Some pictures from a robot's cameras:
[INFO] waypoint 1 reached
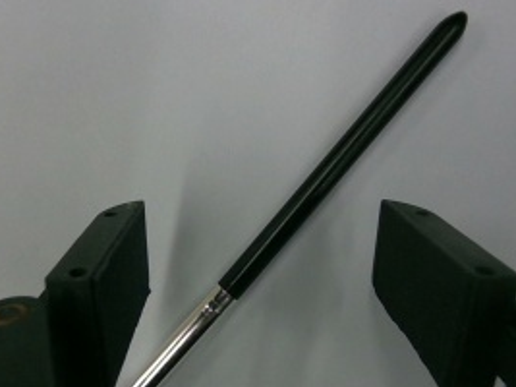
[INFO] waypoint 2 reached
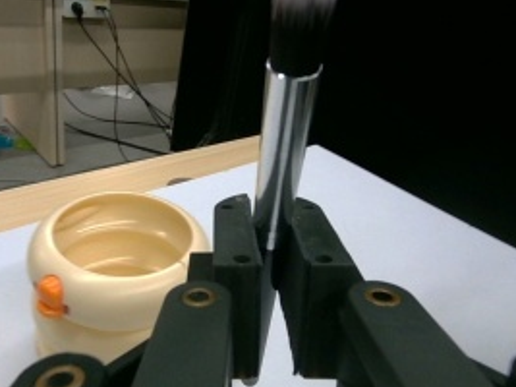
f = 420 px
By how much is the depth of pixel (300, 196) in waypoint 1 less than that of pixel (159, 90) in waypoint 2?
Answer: 198.9 cm
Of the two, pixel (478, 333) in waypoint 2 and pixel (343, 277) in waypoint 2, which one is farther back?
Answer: pixel (478, 333) in waypoint 2
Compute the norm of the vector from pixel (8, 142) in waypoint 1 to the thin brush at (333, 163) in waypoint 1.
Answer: 9.9 cm
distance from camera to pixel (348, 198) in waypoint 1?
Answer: 12.4 cm
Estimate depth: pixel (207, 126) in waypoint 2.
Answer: 155.7 cm
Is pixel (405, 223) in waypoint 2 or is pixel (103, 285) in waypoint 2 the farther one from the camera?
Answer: pixel (405, 223) in waypoint 2
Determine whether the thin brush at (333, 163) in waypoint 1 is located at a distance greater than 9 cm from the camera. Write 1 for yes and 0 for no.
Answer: 1
